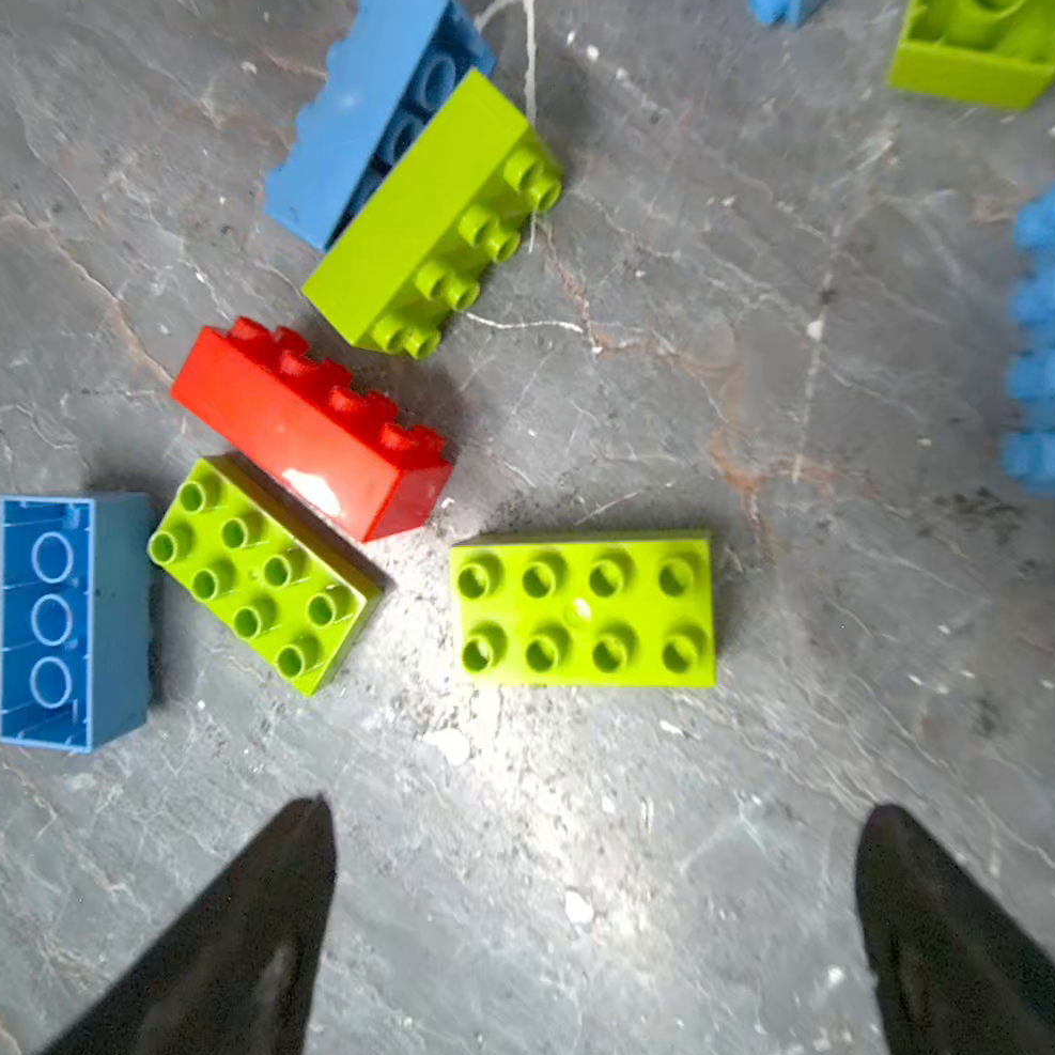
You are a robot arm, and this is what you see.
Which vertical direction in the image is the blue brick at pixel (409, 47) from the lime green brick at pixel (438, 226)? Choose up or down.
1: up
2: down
1
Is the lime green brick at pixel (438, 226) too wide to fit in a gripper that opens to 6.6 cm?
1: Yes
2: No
2
